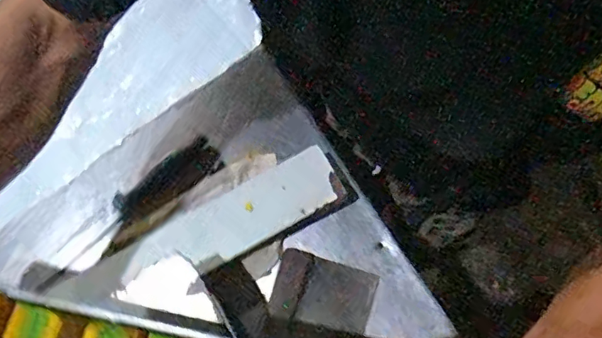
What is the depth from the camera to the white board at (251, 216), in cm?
60.0
